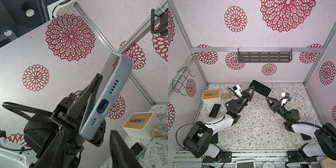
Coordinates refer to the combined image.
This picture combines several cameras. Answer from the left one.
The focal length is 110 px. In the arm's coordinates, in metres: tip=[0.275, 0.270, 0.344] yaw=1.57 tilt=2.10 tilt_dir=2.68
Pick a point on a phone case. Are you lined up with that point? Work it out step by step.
Phone case: at (112, 87)
Spot straight below the gripper: (87, 136)
Offset right in the image: about 0.037 m
Offset up in the image: about -0.022 m (measured in the arm's xy plane; from this camera angle, the point appears above the landing spot)
Image right, in the arm's axes = (cos(yaw), sin(yaw)) = (cos(1.57), sin(1.57)) = (0.001, 1.000)
Image up, in the arm's axes = (-sin(yaw), cos(yaw)) = (-1.000, 0.001)
Move = offset right * image right + offset up * image up = 0.037 * (0.001, 1.000) + (-0.022) * (-1.000, 0.001) = (0.022, 0.037) m
Target = tip + move = (0.275, 0.270) + (0.022, 0.037) = (0.297, 0.307) m
Length of the move = sqrt(0.022^2 + 0.037^2) = 0.043 m
Lined up (within 0.02 m)? 0.043 >= 0.02, so no
